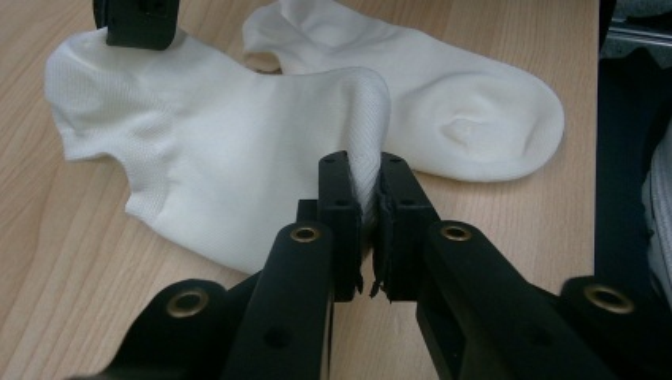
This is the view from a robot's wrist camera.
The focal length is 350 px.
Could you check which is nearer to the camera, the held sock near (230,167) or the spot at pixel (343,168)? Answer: The spot at pixel (343,168).
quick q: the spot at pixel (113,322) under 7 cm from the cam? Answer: No.
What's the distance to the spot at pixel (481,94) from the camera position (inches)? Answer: 7.0 in.
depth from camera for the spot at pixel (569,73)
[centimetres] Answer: 18.1 cm.
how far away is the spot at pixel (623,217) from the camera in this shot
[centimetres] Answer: 18.8 cm.
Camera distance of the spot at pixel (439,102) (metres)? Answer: 0.179 m.
